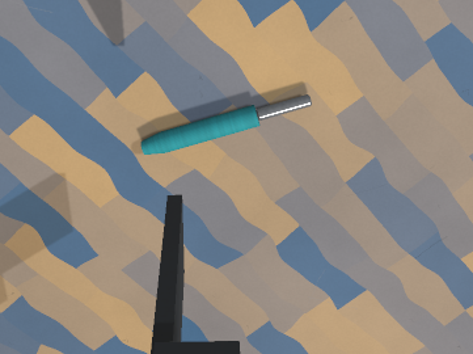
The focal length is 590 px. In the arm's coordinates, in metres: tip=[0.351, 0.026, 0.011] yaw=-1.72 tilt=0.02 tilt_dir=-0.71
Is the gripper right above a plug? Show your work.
Plug: at (218, 126)
Where the gripper would land: (109, 134)
Error right in the picture ≈ 0.036 m
Error up in the picture ≈ 0.006 m
Picture right, in the arm's axes = (cos(yaw), sin(yaw)) = (cos(-1.72), sin(-1.72)) = (-0.149, -0.989)
Picture up, in the arm's axes = (-sin(yaw), cos(yaw)) = (0.989, -0.149)
Move = error right × picture right + error up × picture up = 0.036 × (-0.149, -0.989) + 0.006 × (0.989, -0.149) = (0.001, -0.036) m
Goal = tip + move = (0.351, 0.026) + (0.001, -0.036) = (0.352, -0.010) m
Length of the move = √(0.001² + (-0.036)²) = 0.036 m
Lined up (within 0.02 m)? 0.036 ≥ 0.02, so no
